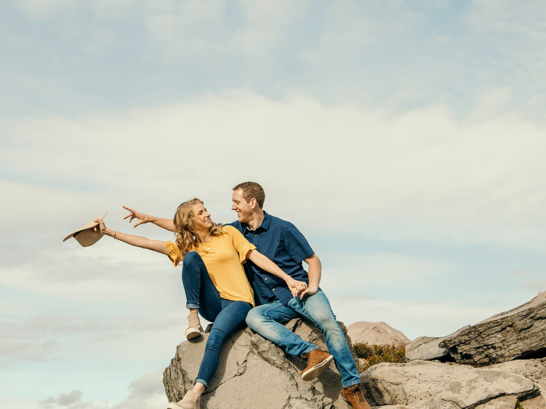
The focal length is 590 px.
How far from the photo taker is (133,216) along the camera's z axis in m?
10.9

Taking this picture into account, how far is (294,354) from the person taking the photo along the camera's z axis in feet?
31.9

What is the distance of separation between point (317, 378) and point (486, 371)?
288cm

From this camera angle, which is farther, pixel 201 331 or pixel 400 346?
pixel 400 346

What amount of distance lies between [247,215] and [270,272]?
3.67 feet

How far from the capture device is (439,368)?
38.6 feet

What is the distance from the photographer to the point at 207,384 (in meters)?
9.75

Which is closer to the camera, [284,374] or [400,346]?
[284,374]

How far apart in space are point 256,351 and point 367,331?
1192cm

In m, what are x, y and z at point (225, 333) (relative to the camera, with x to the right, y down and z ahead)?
(-0.81, 2.19, 9.83)

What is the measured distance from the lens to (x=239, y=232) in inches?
417

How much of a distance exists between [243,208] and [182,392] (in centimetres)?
344

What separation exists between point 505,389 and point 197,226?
5688mm

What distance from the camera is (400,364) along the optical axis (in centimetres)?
1225

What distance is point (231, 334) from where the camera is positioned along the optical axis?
10.4 metres

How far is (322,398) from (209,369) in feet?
6.65

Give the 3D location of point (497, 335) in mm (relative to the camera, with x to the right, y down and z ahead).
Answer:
(4923, 2899, 12942)

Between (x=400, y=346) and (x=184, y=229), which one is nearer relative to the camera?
(x=184, y=229)

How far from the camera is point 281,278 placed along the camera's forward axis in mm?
10358

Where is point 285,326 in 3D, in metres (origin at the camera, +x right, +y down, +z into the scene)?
(0.21, 2.14, 10.16)

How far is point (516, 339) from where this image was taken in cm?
1267
